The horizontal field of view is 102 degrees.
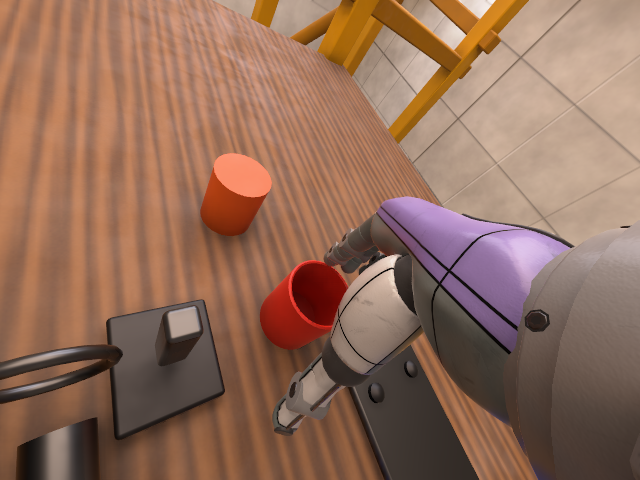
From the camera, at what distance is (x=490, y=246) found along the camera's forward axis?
0.207 ft

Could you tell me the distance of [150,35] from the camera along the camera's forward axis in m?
0.362

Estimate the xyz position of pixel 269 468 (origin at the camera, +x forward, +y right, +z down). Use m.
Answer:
(0.174, -0.034, 0.153)

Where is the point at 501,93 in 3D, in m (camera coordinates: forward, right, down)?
(1.061, 0.742, -0.599)

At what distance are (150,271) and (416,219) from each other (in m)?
0.200

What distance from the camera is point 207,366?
0.178 m

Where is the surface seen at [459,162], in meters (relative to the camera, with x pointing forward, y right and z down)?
(1.205, 0.648, -0.360)

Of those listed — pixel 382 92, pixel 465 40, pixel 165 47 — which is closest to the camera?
pixel 165 47

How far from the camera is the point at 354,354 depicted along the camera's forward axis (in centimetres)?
9.6

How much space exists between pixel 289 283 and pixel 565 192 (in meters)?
1.191

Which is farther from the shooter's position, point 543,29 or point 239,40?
point 543,29

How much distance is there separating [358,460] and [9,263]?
279mm

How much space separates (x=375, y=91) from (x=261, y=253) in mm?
2295

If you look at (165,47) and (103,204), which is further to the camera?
(165,47)

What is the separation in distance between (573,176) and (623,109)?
8.66 inches

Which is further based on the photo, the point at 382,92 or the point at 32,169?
the point at 382,92

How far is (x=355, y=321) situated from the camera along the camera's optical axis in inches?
3.65

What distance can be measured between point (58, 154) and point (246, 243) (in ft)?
0.544

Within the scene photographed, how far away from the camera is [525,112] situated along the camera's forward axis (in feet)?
3.299

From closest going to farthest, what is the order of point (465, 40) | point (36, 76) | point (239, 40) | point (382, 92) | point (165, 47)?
point (36, 76)
point (165, 47)
point (239, 40)
point (465, 40)
point (382, 92)

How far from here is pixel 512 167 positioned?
3.445 feet

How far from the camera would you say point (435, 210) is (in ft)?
0.328

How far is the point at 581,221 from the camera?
0.908 m
